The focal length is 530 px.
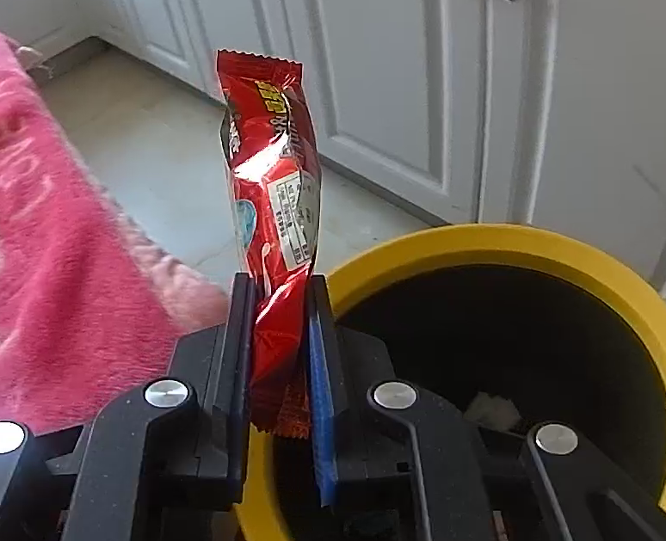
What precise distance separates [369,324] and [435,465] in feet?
0.948

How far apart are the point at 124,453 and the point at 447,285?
31.4 centimetres

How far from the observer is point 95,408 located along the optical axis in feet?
0.788

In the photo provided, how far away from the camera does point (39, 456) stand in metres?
0.071

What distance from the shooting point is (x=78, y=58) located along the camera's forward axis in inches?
67.27

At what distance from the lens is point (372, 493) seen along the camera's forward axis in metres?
0.077

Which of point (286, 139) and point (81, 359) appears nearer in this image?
point (286, 139)

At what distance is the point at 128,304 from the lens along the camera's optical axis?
27.9 centimetres

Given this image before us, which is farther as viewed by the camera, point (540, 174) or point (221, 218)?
point (221, 218)

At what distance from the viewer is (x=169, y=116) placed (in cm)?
141.8

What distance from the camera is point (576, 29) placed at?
1.614 ft

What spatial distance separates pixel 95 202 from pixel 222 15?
0.805 metres

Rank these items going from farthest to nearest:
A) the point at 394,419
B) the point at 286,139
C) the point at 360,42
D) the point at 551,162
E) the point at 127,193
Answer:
the point at 127,193
the point at 360,42
the point at 551,162
the point at 286,139
the point at 394,419

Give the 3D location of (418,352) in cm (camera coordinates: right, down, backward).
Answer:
(6.6, 6.4, -40.4)

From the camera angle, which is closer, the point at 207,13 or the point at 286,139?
the point at 286,139

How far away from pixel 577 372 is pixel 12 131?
532 mm

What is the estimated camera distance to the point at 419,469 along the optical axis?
0.073 metres

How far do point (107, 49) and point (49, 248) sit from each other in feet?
5.977

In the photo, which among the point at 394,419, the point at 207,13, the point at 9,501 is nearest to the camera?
the point at 9,501

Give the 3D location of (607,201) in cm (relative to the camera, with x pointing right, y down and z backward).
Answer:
(35.9, -7.3, -62.0)

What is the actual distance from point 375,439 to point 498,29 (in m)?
0.607

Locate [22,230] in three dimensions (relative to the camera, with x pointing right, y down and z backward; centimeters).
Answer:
(-22.2, -2.0, -33.4)

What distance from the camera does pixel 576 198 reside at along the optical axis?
2.150 feet
